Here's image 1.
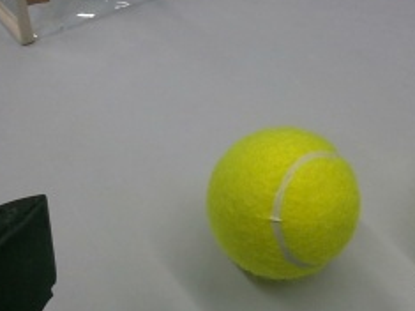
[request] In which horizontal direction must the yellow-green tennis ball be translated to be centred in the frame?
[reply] left
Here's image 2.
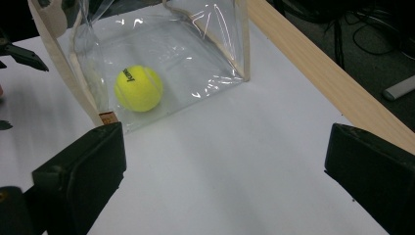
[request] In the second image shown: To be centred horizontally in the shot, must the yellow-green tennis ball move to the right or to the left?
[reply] right
